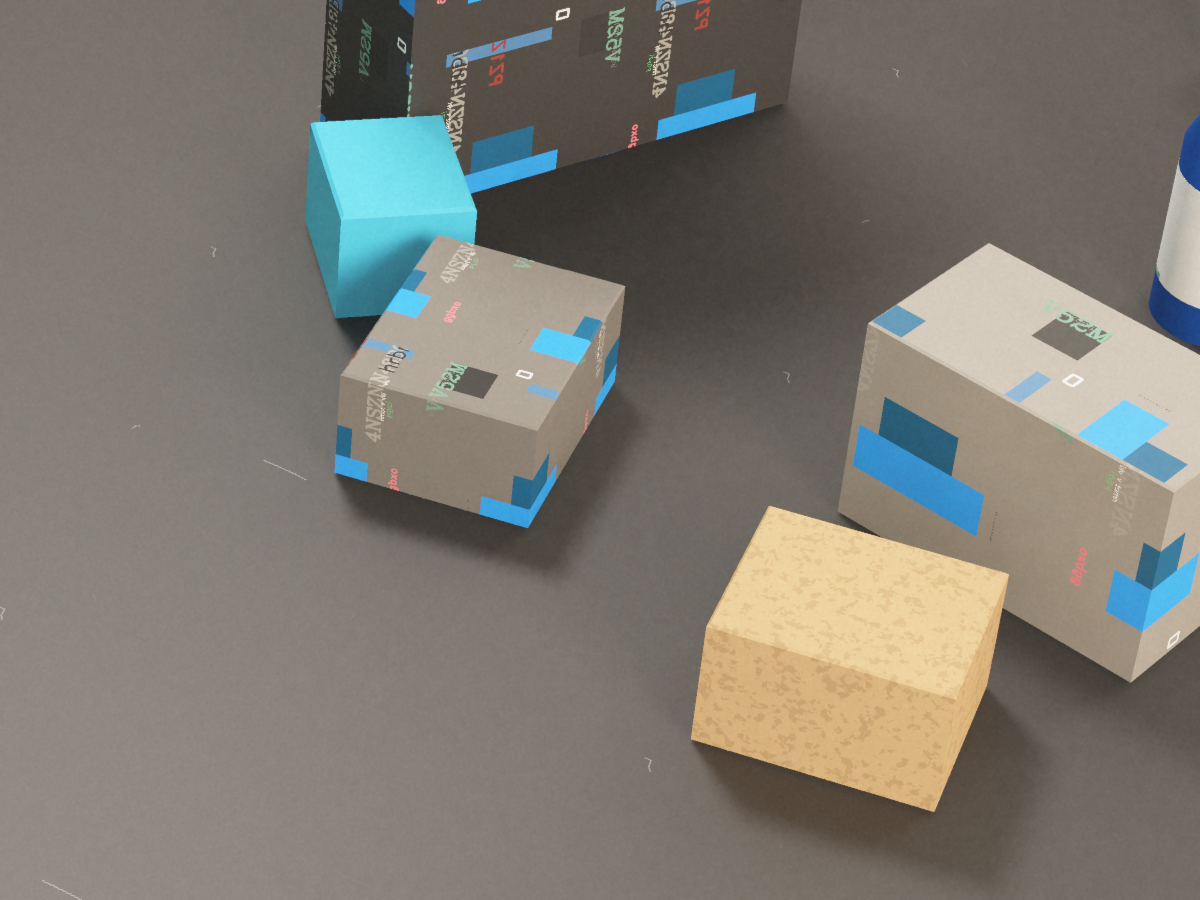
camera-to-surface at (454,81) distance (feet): 4.4
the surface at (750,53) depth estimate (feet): 4.6
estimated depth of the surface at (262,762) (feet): 3.7
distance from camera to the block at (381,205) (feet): 4.2
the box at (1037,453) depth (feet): 3.9
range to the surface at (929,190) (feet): 4.6
